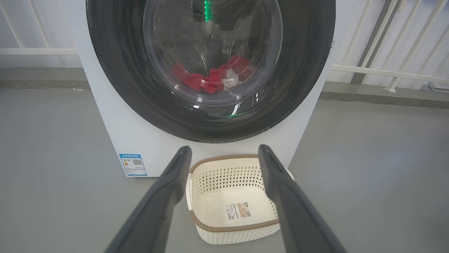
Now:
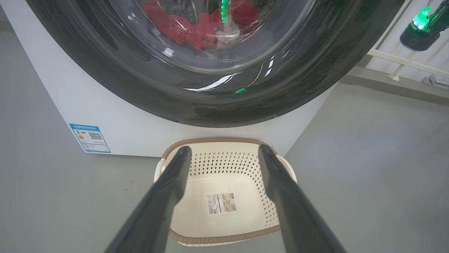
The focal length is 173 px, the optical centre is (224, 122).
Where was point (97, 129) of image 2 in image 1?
[139, 156]
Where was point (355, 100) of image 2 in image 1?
[354, 115]
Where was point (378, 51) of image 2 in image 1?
[369, 69]
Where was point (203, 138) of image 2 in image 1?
[218, 156]
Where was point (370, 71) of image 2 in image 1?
[366, 86]
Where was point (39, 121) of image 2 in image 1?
[88, 155]
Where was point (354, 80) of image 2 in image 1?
[352, 97]
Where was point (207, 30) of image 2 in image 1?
[215, 80]
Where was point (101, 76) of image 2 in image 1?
[149, 117]
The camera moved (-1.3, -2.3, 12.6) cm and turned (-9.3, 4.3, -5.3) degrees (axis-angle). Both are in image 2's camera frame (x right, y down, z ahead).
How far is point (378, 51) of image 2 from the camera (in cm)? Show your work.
Match in image 1: (369, 69)
Lens distortion: too large to triangulate
Depth ≈ 105.9 cm
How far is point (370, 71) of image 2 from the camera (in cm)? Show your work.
Match in image 1: (366, 86)
Lens distortion: too large to triangulate
Depth ≈ 117.1 cm
